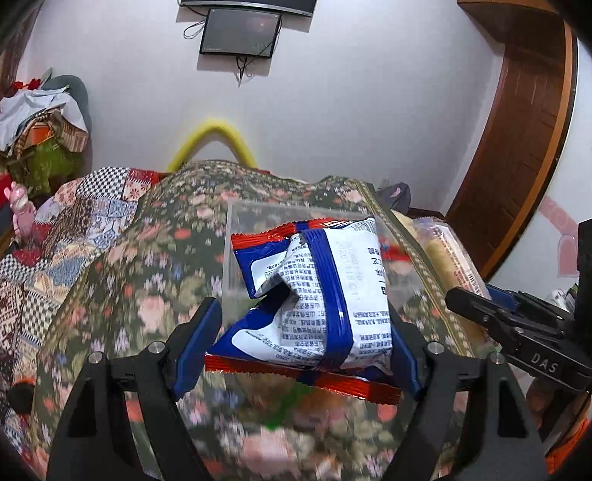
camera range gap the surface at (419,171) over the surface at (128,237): 1.369 m
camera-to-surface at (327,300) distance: 0.086 m
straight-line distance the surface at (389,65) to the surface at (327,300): 1.658 m
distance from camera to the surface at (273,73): 1.079 m
